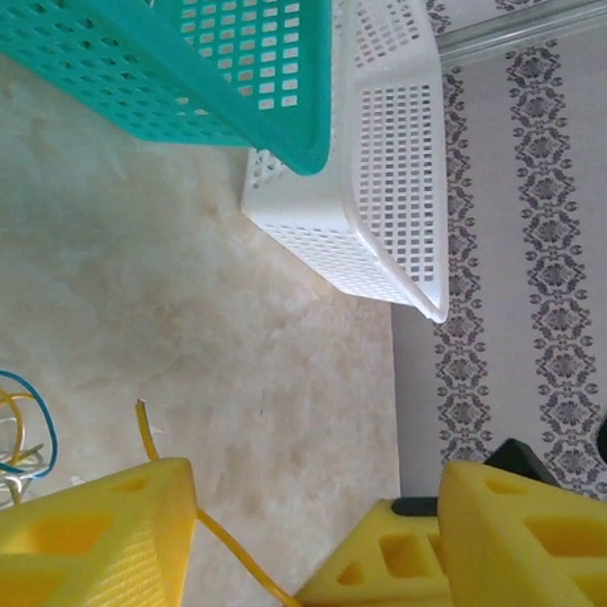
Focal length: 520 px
If a grasp were aimed at the exact centre of this view, on which side of the gripper would the teal basket at [203, 79] be, left or right? left
The teal basket at [203, 79] lands on which side, left or right, if the image is flipped side-to-side? right
